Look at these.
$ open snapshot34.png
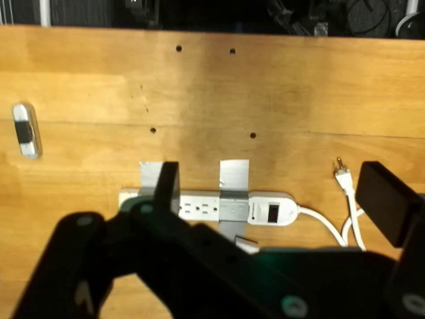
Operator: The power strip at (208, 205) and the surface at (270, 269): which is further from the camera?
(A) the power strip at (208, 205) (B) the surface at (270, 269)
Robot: A
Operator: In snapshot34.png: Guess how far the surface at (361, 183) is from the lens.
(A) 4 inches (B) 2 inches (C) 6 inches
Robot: C
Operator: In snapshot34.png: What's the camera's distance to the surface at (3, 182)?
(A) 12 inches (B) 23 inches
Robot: B
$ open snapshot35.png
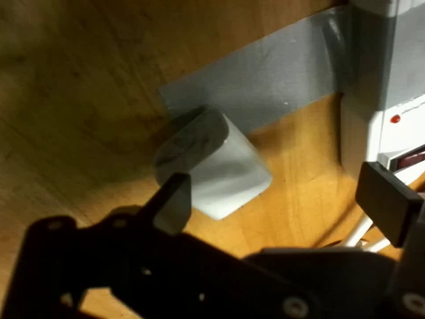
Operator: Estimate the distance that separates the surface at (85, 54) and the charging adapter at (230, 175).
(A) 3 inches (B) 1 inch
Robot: A
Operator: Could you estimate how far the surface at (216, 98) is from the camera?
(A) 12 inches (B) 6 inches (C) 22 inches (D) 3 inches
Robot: B
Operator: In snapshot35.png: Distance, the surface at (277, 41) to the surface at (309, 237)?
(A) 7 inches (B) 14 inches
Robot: A
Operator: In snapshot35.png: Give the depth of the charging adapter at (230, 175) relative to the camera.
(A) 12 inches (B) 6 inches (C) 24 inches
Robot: B
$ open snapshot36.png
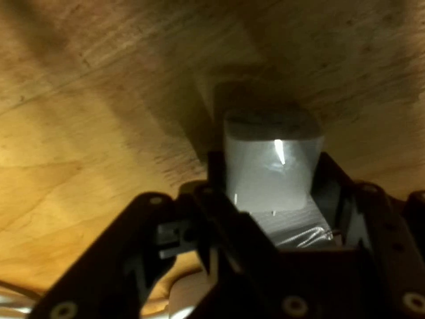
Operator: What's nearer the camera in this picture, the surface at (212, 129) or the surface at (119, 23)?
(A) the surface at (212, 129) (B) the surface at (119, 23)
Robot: B
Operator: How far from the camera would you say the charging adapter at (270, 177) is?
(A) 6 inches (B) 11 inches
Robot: A
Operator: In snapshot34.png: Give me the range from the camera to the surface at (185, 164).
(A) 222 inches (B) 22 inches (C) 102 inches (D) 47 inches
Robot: B
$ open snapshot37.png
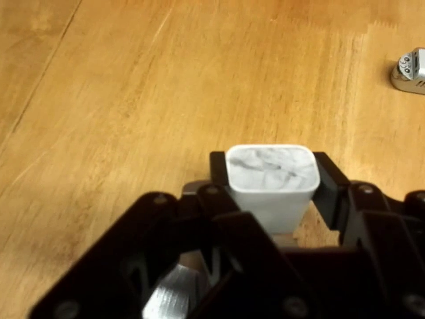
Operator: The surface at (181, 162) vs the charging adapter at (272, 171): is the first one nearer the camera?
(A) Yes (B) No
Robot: B
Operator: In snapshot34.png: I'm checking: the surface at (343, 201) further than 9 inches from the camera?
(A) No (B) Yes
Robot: B
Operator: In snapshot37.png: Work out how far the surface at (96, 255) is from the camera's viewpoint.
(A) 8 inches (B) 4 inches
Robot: B
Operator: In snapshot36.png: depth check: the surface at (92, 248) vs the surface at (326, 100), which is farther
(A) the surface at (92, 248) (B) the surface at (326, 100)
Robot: B
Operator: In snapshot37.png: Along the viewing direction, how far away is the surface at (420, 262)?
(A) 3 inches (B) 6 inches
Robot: A
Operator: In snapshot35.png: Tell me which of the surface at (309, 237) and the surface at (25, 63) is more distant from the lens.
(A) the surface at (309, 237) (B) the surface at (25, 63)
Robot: A
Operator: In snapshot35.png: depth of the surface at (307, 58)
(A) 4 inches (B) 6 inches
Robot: B
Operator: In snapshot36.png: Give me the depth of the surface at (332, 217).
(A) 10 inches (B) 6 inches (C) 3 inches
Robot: B
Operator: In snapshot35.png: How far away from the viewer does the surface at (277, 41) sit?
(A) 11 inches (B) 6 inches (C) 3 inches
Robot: B
